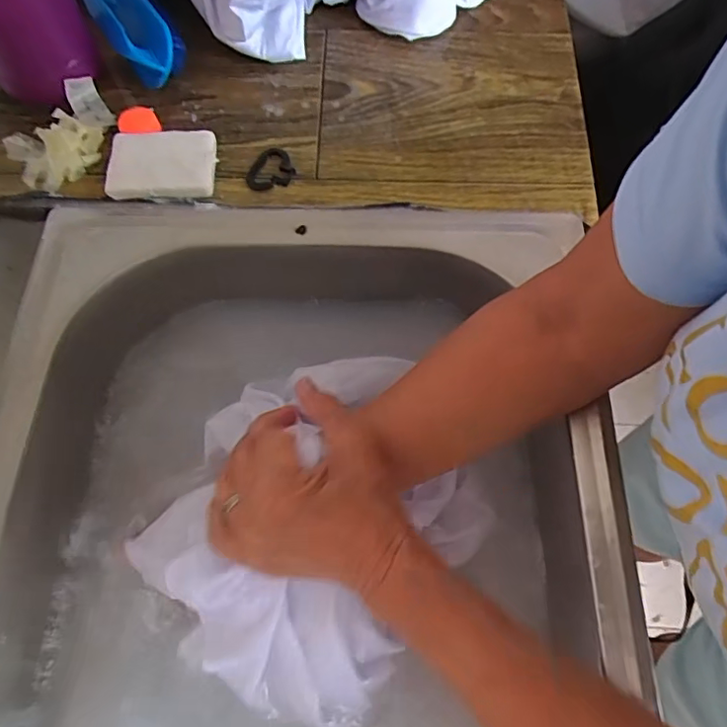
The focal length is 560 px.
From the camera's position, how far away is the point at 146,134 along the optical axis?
17.14 inches

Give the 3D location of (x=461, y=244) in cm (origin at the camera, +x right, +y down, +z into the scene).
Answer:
(7.4, -8.9, 41.6)

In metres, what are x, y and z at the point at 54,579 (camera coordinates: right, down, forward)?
(-0.218, 0.152, 0.392)

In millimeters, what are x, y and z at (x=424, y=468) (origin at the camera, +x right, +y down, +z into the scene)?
(38, 66, 347)

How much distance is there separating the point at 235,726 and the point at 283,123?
0.438 meters

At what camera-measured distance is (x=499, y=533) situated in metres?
0.402

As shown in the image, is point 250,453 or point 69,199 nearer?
point 250,453

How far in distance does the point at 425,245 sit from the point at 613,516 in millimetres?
224

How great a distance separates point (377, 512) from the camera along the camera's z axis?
0.290 meters

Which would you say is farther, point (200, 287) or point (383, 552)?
point (200, 287)

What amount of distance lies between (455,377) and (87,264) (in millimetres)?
279

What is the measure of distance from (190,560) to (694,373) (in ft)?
0.922

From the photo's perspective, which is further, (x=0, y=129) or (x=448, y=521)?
(x=0, y=129)

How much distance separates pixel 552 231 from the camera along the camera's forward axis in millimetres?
412

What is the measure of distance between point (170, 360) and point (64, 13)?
0.919 ft

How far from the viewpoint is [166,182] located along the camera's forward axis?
16.30 inches

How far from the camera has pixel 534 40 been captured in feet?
1.658

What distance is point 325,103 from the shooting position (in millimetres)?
466

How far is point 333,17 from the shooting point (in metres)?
0.510

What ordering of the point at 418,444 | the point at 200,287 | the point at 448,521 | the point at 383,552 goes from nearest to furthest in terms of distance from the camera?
the point at 383,552, the point at 418,444, the point at 448,521, the point at 200,287

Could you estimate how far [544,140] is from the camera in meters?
0.455

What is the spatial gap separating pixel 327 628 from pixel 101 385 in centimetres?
26.3

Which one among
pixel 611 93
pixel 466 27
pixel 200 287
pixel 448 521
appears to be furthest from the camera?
pixel 611 93
